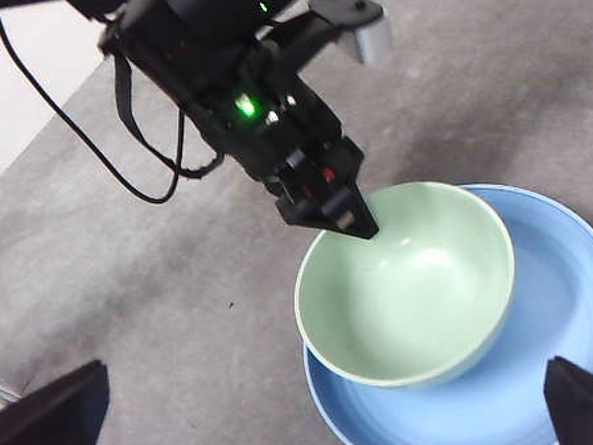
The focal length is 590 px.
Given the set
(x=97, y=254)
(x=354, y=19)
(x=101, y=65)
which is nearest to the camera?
(x=354, y=19)

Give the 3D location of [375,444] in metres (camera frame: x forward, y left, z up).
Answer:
(0.348, -0.047, -0.131)

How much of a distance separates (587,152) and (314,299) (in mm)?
218

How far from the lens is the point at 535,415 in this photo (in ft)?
1.064

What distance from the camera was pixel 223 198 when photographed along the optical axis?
0.567 m

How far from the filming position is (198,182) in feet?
1.964

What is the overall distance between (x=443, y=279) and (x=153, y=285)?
0.895ft

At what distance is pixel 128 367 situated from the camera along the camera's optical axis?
497 millimetres

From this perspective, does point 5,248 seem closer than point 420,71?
No

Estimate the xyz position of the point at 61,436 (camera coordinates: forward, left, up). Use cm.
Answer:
(10.6, 4.1, -3.7)

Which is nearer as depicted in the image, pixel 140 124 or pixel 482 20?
pixel 482 20

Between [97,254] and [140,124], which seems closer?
[97,254]

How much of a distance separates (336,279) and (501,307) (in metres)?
0.113

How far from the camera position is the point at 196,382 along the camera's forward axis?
456 millimetres

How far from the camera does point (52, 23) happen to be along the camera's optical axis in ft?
4.383

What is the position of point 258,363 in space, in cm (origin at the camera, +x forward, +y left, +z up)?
(43.8, 2.8, -10.4)

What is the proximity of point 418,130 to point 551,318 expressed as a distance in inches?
8.19

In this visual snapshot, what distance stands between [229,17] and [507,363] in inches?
9.76

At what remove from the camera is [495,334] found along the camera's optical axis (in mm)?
323

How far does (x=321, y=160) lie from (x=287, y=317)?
15.7 cm

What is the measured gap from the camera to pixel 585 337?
0.335 metres

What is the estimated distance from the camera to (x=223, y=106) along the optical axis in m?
0.308

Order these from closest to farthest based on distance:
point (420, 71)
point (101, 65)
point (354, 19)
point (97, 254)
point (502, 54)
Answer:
point (354, 19) → point (502, 54) → point (420, 71) → point (97, 254) → point (101, 65)
